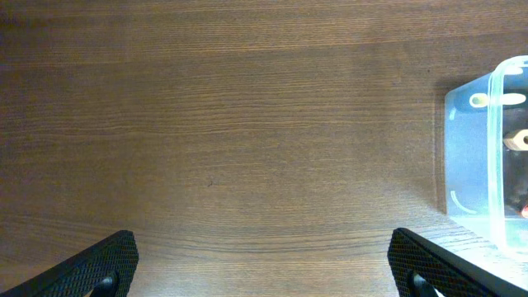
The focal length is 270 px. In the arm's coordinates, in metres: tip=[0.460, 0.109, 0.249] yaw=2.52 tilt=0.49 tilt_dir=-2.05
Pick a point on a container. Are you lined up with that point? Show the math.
Container: at (487, 104)
Going straight down, the gripper lands at: (279, 180)
Offset right in the picture ≈ 0.197 m
Offset up in the picture ≈ 0.082 m
Picture right, in the arm's axes = (cos(yaw), sin(yaw)) = (cos(2.52), sin(2.52)) = (-0.813, 0.582)
Picture up, in the arm's axes = (-sin(yaw), cos(yaw)) = (-0.582, -0.813)
Move = offset right * picture right + offset up * picture up = 0.197 * (-0.813, 0.582) + 0.082 * (-0.582, -0.813) = (-0.208, 0.048) m
Goal = tip + move = (0.460, 0.109) + (-0.208, 0.048) = (0.252, 0.157) m
Length of the move = sqrt((-0.208)^2 + 0.048^2) = 0.213 m
Lined up (within 0.02 m)? 0.213 >= 0.02, so no
